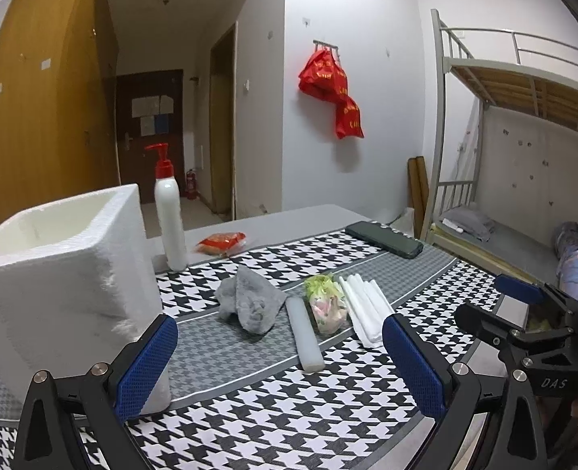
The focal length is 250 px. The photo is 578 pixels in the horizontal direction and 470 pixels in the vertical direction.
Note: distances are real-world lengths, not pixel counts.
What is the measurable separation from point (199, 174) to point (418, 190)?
280.5 centimetres

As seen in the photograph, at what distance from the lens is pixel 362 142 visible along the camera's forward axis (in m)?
1.681

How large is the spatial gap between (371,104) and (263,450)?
197.4 centimetres

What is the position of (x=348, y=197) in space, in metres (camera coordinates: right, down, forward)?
(0.440, -0.280, 1.789)

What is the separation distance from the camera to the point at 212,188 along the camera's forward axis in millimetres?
2793

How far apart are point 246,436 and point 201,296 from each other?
203mm

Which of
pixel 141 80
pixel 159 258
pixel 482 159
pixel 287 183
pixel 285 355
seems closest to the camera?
pixel 285 355

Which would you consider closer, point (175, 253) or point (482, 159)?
point (175, 253)

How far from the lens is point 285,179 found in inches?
57.63

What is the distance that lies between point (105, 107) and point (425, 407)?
324.7cm

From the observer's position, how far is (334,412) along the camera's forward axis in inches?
6.64

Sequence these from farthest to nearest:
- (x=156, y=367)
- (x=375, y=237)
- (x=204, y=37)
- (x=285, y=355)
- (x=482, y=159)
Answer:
(x=204, y=37)
(x=482, y=159)
(x=375, y=237)
(x=285, y=355)
(x=156, y=367)

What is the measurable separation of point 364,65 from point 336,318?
1.860 meters

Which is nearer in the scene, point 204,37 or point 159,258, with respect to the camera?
point 159,258

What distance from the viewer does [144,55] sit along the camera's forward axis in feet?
8.066

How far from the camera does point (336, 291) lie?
290 millimetres

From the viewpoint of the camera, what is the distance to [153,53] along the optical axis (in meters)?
2.523

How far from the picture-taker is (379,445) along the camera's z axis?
133mm

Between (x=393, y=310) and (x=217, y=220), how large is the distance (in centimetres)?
260.1

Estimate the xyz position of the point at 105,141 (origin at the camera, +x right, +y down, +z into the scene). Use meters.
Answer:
(-2.024, -1.073, 2.060)

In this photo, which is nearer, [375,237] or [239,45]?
[375,237]

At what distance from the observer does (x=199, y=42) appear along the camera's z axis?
2577 mm

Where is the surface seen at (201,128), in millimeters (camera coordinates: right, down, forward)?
(-1125, -1389, 2881)
